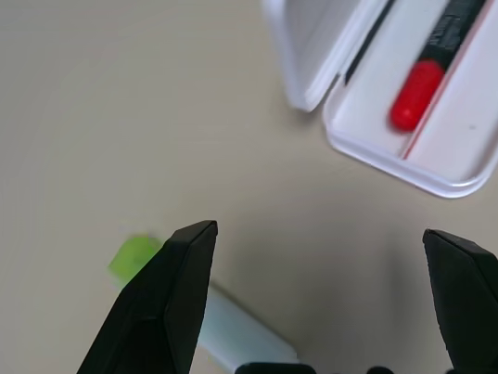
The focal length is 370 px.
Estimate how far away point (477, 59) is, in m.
0.18
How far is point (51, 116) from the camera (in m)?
0.25
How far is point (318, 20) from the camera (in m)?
0.15
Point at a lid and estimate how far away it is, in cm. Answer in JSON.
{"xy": [316, 32], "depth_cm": 15.4}
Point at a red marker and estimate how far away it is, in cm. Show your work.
Position in the image: (456, 22)
Endpoints: (421, 53), (448, 68)
Size in pixels = sqrt((448 - 421)**2 + (68 - 53)**2) = 31 px
Real size ~ 1.5 cm
Distance = focal length * real size / size in pixels = 370 * 1.5 / 31 = 17.9 cm
